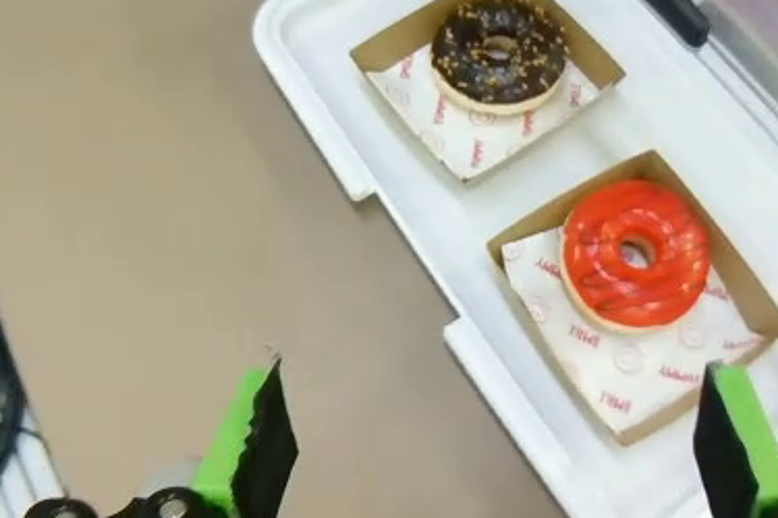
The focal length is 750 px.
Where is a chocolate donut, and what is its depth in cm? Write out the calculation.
Pixel: (498, 50)
Opposite edges: (432, 55), (567, 55)
Apparent size = 567 - 432 = 135 px
True size ~ 9.1 cm
Distance from the camera = focal length * true size / apparent size = 750 * 9.1 / 135 = 50.6 cm
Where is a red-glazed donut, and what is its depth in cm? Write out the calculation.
Pixel: (640, 216)
Opposite edges: (635, 181), (635, 328)
Apparent size = 328 - 181 = 147 px
True size ~ 9.0 cm
Distance from the camera = focal length * true size / apparent size = 750 * 9.0 / 147 = 45.9 cm
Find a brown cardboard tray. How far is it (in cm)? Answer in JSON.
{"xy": [756, 305], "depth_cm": 43.5}
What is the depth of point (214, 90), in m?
0.521
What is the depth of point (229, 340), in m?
0.440
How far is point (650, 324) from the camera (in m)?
0.422
